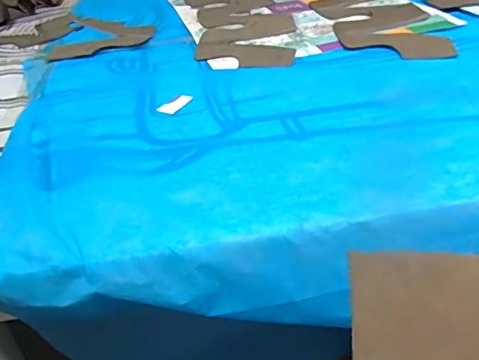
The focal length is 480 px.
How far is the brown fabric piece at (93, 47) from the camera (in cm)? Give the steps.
Edges: (50, 50), (154, 34)
Real size ≈ 17.6 cm
Size in the image = √((154 − 50)² + (50 − 34)²) = 105 px
Depth = focal length × real size ÷ size in the image = 480 × 17.6 ÷ 105 = 80.5 cm
